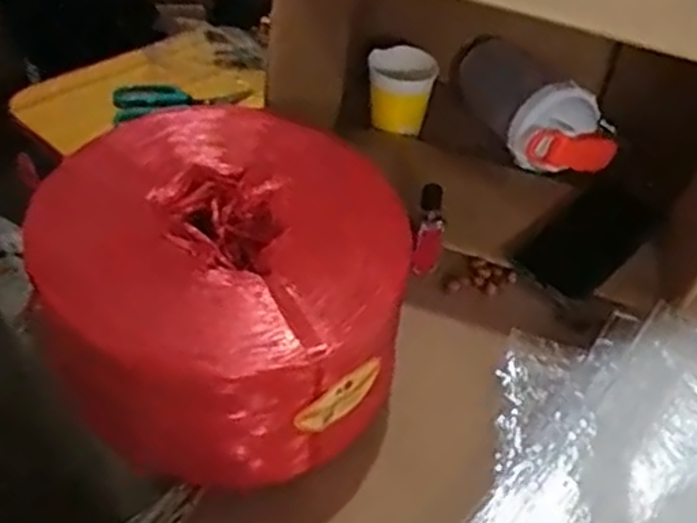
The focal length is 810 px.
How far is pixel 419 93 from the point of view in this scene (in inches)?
32.67

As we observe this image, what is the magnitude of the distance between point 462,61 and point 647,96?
0.209 metres

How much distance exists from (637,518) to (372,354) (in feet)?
0.682

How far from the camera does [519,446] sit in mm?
595

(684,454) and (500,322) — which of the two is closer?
(684,454)

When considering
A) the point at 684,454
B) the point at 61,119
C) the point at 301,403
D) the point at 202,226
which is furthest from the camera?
the point at 61,119

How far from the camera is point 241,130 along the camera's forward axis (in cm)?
65.8

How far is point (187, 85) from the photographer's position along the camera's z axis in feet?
3.240

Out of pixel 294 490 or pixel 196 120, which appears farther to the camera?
pixel 196 120

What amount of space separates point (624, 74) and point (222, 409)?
1.897 ft

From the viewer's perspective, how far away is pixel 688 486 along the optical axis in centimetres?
55.0

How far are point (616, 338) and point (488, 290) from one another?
0.122 m

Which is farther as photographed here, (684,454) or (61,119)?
(61,119)

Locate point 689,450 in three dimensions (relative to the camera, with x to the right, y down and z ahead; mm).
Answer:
(242, 134, 567)

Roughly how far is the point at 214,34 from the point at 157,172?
0.399 m

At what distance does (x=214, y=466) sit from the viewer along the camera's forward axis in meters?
0.561

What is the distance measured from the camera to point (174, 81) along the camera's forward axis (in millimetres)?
986

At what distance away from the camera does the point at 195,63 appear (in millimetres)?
994

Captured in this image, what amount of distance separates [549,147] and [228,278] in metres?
0.388

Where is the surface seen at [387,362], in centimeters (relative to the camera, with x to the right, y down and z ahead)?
(2.8, 7.3, 57.8)

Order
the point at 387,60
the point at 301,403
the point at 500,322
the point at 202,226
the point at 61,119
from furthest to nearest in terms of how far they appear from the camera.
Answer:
1. the point at 61,119
2. the point at 387,60
3. the point at 500,322
4. the point at 202,226
5. the point at 301,403

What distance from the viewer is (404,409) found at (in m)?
0.663

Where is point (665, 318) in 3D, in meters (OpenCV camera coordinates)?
(0.259, 0.046, 0.654)
